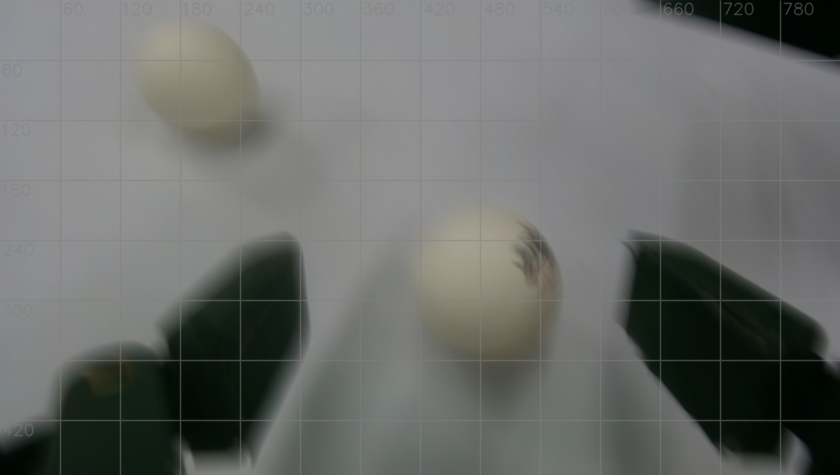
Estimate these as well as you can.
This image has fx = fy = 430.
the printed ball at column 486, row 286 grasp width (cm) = 3.6
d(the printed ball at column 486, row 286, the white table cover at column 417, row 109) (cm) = 11.9
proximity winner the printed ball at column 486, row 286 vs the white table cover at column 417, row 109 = printed ball
